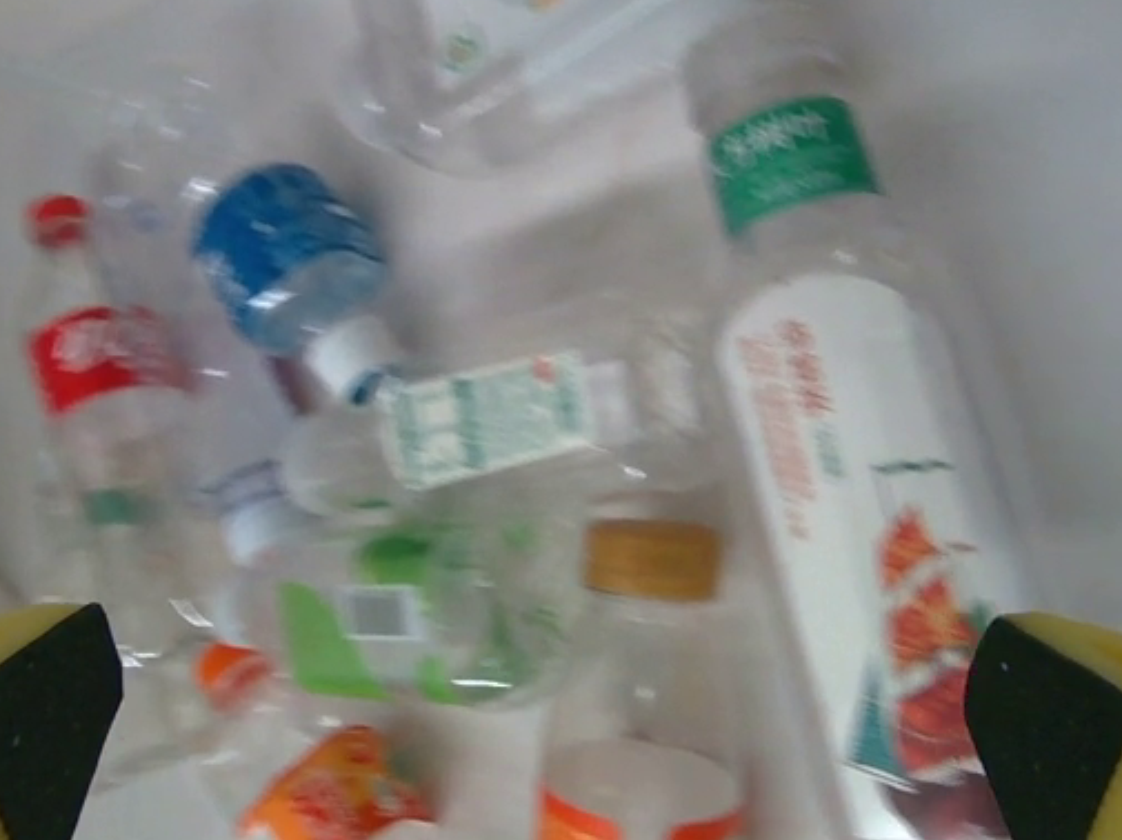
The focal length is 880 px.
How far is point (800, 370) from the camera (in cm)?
19.4
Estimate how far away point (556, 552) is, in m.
0.266
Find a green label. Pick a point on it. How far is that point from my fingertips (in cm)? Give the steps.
Where the fingertips would meet: pixel (541, 650), depth ~ 9.4 cm
Green label: pixel (796, 150), depth ~ 21.5 cm
Ahead = object depth - fingertip depth = 21.5 - 9.4 = 12.1 cm
Right of the fingertips ~ 6.5 cm
Down from the fingertips ~ -8.0 cm
Distance = sqrt(ahead**2 + right**2 + down**2) = sqrt(12.1**2 + 6.5**2 + (-8.0)**2) = 15.9 cm
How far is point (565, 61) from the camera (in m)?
0.255
